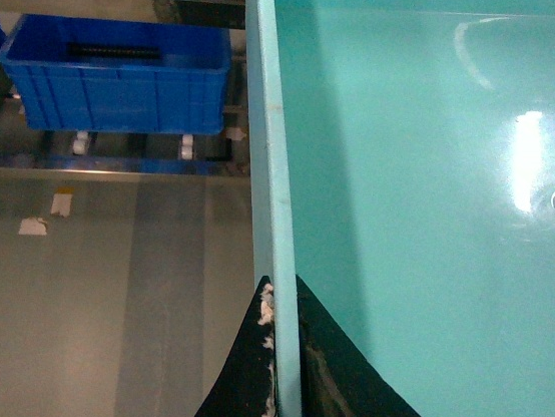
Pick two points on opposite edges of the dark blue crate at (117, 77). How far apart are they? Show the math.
Physical span: about 39.9 cm
Endpoints: (6, 70), (225, 85)
Span in the image = sqrt((225 - 6)^2 + (85 - 70)^2) = 220 px
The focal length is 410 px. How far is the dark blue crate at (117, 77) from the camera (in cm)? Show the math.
Distance from the camera = focal length * physical span / span in the image = 410 * 39.9 / 220 = 74.4 cm
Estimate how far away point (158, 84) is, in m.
0.773
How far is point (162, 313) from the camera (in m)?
0.945
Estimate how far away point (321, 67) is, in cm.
20.9
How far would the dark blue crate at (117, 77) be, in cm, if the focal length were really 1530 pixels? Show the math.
Distance from the camera = focal length * physical span / span in the image = 1530 * 39.9 / 220 = 277.5 cm
